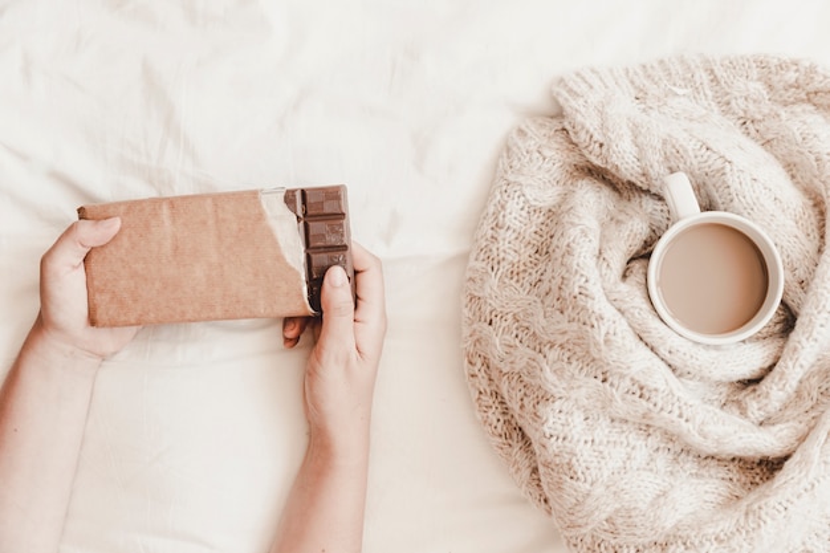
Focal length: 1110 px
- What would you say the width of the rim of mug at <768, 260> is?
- Somewhere near 0.084 m.
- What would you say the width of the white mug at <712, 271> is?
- Somewhere near 0.083 m.
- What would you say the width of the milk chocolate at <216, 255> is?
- Somewhere near 0.079 m.
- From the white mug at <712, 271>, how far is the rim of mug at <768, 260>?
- approx 0.034 m
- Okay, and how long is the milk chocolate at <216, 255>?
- Maybe 0.167 m.
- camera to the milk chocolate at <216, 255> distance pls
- Depth: 0.698 m.
